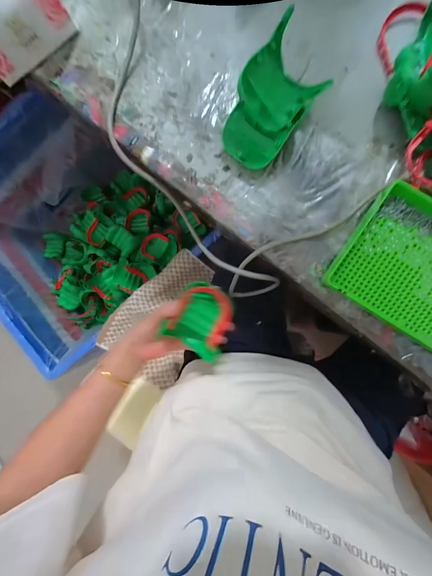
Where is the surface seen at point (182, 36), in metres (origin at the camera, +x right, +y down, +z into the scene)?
(-0.047, -0.355, 0.358)

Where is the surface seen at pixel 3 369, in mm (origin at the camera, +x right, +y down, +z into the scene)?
(-1206, 460, 1432)

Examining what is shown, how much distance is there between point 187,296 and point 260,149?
0.221 meters

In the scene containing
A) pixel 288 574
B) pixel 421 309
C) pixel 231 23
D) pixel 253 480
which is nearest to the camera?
pixel 288 574

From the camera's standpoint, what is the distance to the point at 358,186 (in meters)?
0.343

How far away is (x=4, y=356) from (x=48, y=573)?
5.516 feet

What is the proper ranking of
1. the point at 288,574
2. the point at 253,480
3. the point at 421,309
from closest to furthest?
the point at 288,574 < the point at 253,480 < the point at 421,309

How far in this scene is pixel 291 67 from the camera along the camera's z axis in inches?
13.81

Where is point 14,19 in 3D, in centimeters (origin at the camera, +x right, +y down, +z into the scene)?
(-24.4, -32.5, 30.9)

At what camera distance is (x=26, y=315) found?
0.707 metres

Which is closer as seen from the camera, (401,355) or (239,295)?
(401,355)

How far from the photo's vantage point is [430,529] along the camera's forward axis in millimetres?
947

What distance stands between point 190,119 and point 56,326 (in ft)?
2.346

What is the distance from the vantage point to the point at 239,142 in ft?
1.107

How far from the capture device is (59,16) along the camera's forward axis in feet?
1.098

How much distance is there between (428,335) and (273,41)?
0.404 meters

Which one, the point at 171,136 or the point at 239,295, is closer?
the point at 171,136

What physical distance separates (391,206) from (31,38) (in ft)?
1.705

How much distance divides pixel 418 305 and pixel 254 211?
0.250 metres

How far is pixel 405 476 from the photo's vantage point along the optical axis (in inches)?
40.25

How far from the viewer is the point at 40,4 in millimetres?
315

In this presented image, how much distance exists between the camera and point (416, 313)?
1.070 feet
